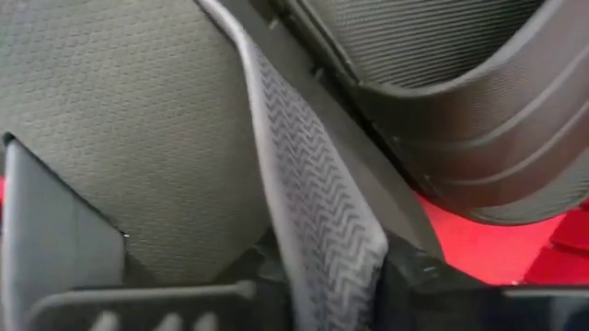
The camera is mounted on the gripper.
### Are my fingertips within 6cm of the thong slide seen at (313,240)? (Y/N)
Y

